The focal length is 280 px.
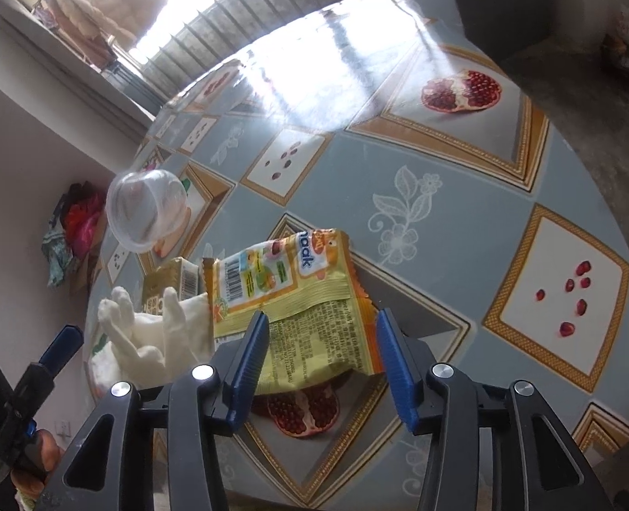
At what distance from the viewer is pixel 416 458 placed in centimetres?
10.0

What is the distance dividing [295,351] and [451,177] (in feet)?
0.428

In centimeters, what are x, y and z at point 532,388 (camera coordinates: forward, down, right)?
(5.9, 4.2, 6.7)

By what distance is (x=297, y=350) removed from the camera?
0.448 feet

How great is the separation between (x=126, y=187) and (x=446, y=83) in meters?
0.292

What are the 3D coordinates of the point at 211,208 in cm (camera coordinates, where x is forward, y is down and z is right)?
(23.2, -4.1, -9.1)

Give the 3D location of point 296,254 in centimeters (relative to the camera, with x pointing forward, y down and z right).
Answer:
(15.6, 0.0, -1.0)

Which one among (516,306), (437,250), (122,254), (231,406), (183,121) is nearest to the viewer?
(231,406)

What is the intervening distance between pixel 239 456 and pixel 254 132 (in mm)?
267

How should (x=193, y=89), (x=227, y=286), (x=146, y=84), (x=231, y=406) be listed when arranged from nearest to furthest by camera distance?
(x=231, y=406)
(x=227, y=286)
(x=193, y=89)
(x=146, y=84)

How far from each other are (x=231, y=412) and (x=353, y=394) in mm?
80

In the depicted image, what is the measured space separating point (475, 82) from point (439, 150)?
78 millimetres

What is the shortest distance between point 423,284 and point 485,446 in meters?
0.089

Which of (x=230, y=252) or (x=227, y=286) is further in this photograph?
(x=230, y=252)

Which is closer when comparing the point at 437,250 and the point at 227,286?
the point at 437,250

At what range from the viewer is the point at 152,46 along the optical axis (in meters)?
1.478

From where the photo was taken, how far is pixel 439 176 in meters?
0.148

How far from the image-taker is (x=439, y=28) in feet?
0.620

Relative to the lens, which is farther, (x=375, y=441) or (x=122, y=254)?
(x=122, y=254)

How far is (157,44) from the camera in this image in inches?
58.05

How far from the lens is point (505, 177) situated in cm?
12.6

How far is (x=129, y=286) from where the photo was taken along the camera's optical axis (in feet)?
0.890

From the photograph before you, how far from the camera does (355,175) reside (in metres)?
0.176
